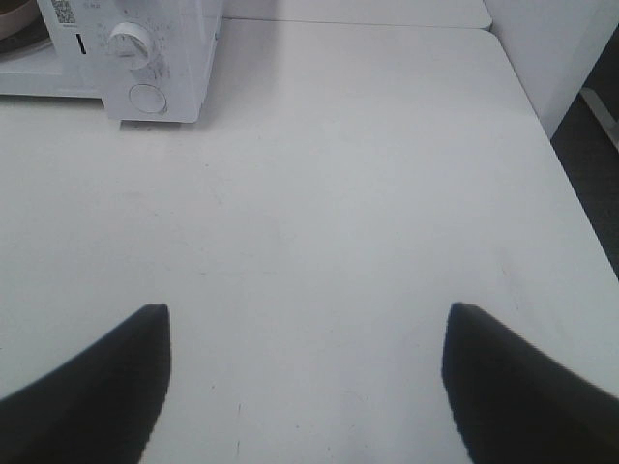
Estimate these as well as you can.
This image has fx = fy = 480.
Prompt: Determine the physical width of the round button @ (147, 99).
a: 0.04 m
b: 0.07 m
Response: a: 0.04 m

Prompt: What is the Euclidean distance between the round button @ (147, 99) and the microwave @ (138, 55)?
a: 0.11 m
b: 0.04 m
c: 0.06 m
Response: c: 0.06 m

